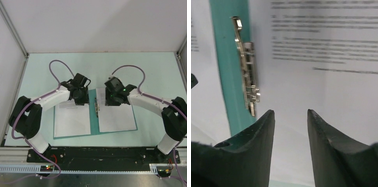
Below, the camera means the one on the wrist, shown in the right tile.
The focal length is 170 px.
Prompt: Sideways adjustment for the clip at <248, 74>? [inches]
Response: 2.1 in left

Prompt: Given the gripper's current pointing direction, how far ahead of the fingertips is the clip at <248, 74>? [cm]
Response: Approx. 6.9 cm

